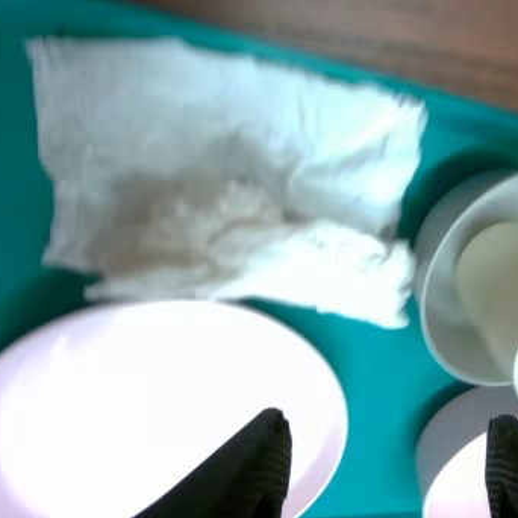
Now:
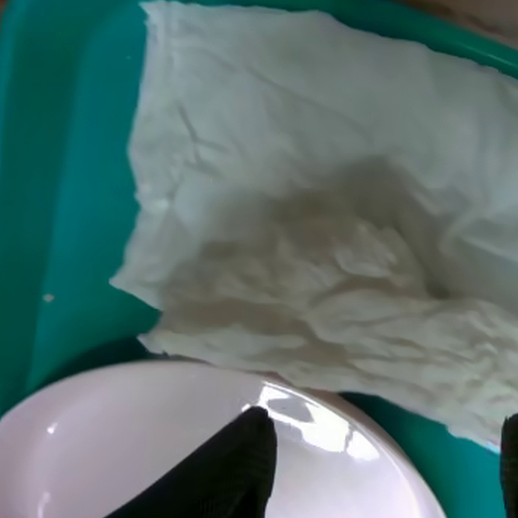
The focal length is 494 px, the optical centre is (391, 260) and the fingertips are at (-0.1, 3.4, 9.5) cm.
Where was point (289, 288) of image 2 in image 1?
[192, 235]
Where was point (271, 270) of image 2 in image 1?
[177, 224]
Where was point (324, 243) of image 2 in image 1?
[210, 199]
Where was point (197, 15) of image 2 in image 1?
[73, 47]
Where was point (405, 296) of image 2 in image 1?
[270, 225]
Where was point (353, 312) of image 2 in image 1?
[238, 243]
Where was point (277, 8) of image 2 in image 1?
[136, 36]
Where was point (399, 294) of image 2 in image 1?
[266, 225]
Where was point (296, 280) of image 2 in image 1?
[196, 228]
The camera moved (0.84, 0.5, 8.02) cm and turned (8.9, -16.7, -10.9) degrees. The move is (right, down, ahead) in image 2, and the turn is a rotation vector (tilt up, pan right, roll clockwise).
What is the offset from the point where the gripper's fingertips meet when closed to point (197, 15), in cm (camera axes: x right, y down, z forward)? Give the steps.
Same point in image 1: (73, 47)
Lens distortion: small
Corrected for the turn = (73, 47) rotated by (-8.9, 16.7, 10.9) degrees = (289, 117)
Parallax in y = 117 - 15 = 102 px
Pixels from centre = 117 - 260 = -143 px
Depth = (focal length * move down - pixels from centre * move ahead) / parallax = (494 * 0.5 - (-143) * 8.02) / 102 = (247 - (-1146.86)) / 102 = 1393.86 / 102 = 13.7 cm
Right of the camera = (x - centre x) * depth / focal length = (197 - 391) * 13.7 / 494 = -5.4 cm
Down from the camera = (y - centre y) * depth / focal length = (15 - 260) * 13.7 / 494 = -6.8 cm
From the fingertips = (right, down, depth) - fingertips = (-5.4, -6.8, 13.7) - (-0.1, 3.4, 9.5) = (-5.3, -10.2, 4.2) cm
Between the fingers? no
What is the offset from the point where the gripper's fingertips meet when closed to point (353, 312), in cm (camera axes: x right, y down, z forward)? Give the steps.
Same point in image 1: (238, 243)
Lens distortion: small
Corrected for the turn = (238, 243) rotated by (-8.9, 16.7, 10.9) degrees = (384, 305)
Parallax in x = 384 - 353 = 31 px
Pixels from centre = 384 - 391 = -7 px
Depth = (focal length * move right - pixels from centre * move ahead) / parallax = (494 * 0.84 - (-7) * 8.02) / 31 = (414.96 - (-56.14)) / 31 = 471.1 / 31 = 15.2 cm
Right of the camera = (x - centre x) * depth / focal length = (353 - 391) * 15.2 / 494 = -1.2 cm
Down from the camera = (y - centre y) * depth / focal length = (312 - 260) * 15.2 / 494 = 1.6 cm
From the fingertips = (right, down, depth) - fingertips = (-1.2, 1.6, 15.2) - (-0.1, 3.4, 9.5) = (-1.1, -1.8, 5.7) cm
Between the fingers? no
